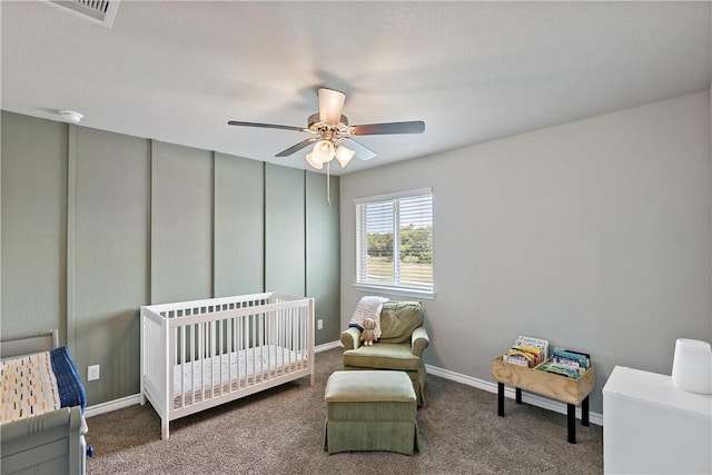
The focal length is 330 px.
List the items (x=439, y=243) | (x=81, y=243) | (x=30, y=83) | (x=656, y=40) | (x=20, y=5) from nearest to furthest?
(x=20, y=5), (x=656, y=40), (x=30, y=83), (x=81, y=243), (x=439, y=243)

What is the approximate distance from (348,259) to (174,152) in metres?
2.47

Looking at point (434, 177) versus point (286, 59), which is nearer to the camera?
point (286, 59)

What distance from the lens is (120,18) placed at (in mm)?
1477

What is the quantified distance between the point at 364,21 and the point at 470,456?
103 inches

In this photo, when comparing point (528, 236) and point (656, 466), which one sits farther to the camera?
point (528, 236)

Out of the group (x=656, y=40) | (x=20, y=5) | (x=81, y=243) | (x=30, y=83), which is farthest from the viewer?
(x=81, y=243)

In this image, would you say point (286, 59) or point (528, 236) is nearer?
point (286, 59)

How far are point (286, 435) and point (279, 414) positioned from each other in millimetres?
335

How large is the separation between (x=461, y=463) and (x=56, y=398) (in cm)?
240

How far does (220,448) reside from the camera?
229cm

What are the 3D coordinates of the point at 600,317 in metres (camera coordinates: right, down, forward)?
(1.90, 0.62, 2.59)

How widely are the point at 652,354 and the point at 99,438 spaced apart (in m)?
4.03

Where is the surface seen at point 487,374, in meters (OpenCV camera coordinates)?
(1.27, 1.32, 3.21)

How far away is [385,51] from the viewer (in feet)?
5.69

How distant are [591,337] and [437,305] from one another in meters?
1.38

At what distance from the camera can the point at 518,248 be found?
9.96ft

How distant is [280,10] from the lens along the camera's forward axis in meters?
1.44

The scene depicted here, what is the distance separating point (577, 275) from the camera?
8.87ft

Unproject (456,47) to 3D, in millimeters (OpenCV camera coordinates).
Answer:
(514, -971, 1699)

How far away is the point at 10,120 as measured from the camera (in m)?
2.46

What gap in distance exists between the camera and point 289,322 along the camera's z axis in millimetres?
3299

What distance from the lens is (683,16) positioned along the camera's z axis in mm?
1474
